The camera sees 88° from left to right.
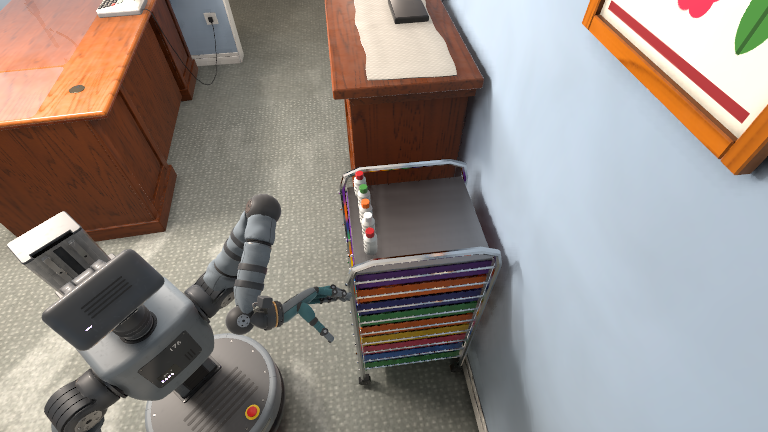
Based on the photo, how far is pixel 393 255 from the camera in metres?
1.048

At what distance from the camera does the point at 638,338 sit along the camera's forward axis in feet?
1.948

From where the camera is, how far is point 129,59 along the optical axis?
5.974 ft

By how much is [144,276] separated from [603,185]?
0.843 m

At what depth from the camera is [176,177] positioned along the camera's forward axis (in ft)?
7.822

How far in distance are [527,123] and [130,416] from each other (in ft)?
5.749

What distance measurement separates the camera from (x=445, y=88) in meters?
1.058

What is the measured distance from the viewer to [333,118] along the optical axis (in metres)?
2.763

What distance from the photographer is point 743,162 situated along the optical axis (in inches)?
15.32

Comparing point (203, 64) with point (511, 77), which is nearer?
point (511, 77)

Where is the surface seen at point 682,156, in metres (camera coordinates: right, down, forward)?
(0.361, -0.072, 0.483)

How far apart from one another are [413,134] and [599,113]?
2.291 feet

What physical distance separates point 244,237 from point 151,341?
0.301 meters

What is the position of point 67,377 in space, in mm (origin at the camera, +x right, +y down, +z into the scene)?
(-1299, 663, 1636)

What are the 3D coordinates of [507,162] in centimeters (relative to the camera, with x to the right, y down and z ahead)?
(31.2, -13.5, 100.7)

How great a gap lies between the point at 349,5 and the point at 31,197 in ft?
5.501

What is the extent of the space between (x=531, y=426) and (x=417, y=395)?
2.066 feet

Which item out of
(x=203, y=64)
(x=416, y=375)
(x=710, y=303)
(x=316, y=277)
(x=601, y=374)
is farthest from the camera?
(x=203, y=64)

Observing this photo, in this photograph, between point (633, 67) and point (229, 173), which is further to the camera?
point (229, 173)

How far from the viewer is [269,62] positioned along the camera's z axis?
10.686ft

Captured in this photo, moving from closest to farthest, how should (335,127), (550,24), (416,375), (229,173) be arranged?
(550,24) < (416,375) < (229,173) < (335,127)

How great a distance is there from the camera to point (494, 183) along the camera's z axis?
1.112 meters

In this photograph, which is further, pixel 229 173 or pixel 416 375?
pixel 229 173
